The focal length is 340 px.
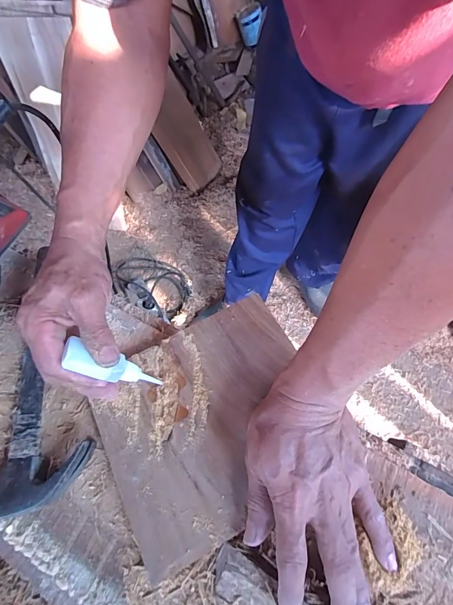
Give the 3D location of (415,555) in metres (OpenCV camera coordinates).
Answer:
(0.147, 0.197, 0.264)

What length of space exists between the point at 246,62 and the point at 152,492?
182.3cm

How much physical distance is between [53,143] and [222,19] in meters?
1.012

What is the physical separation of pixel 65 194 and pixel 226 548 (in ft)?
1.062

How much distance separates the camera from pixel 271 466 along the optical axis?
0.817 feet

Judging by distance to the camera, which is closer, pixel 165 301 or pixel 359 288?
pixel 359 288

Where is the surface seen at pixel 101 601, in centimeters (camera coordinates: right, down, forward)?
(-10.1, 24.0, 27.3)

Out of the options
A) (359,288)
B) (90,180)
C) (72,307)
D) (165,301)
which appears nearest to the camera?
(359,288)

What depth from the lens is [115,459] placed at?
0.986 feet

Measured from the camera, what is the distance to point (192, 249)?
1202mm

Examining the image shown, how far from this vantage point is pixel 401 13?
0.221 m

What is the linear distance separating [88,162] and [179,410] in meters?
0.239

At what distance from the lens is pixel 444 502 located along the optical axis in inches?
11.06

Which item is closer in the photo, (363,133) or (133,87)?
(133,87)

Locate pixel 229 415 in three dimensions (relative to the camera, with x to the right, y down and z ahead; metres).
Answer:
(0.003, 0.104, 0.312)

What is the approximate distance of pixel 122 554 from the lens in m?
0.284

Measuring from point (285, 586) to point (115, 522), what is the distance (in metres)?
0.151

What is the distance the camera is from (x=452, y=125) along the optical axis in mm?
143

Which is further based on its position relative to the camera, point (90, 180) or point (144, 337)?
point (144, 337)

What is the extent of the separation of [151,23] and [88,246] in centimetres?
21.2

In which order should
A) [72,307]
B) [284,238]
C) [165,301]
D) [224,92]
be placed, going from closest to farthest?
[72,307]
[284,238]
[165,301]
[224,92]

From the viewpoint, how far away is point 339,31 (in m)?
0.284

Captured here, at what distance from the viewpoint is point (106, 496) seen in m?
0.304
